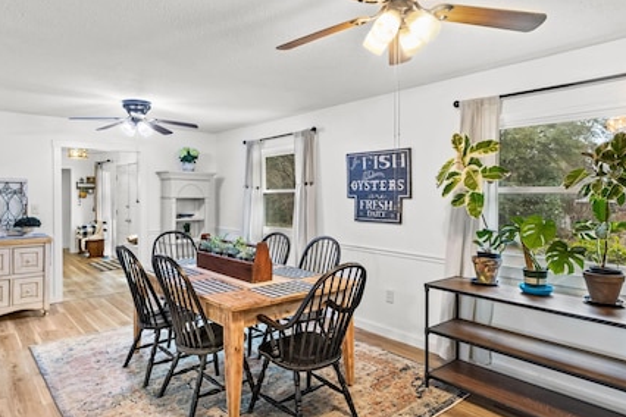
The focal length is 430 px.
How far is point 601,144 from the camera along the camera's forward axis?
8.82ft

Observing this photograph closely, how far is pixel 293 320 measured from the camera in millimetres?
2418

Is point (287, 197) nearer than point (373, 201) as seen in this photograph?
No

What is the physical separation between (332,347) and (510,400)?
121cm

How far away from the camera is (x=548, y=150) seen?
3.22m

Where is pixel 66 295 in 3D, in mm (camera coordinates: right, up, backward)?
(-3288, -1162, -5664)

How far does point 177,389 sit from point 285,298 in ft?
3.69

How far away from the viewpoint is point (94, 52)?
2.88 meters

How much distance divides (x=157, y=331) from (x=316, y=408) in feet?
4.24

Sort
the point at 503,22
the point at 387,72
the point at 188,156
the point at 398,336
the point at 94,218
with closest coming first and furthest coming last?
the point at 503,22 → the point at 387,72 → the point at 398,336 → the point at 188,156 → the point at 94,218

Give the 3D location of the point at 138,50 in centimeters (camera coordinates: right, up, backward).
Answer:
(-119, 108, -287)

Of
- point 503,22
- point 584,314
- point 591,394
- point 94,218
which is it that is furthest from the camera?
point 94,218

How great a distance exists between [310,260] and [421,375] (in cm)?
159

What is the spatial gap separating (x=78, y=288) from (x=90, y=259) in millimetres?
2648

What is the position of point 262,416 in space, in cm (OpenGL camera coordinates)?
(-32, -131, -274)

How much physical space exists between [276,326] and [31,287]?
12.0ft

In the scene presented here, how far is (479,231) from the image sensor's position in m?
3.26

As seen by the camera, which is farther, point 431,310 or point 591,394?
point 431,310

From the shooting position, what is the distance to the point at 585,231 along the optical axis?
2.79 m

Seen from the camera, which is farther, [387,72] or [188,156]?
[188,156]

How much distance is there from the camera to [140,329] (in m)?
3.34

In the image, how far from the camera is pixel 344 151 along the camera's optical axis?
4630 mm

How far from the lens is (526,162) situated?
3.34 meters
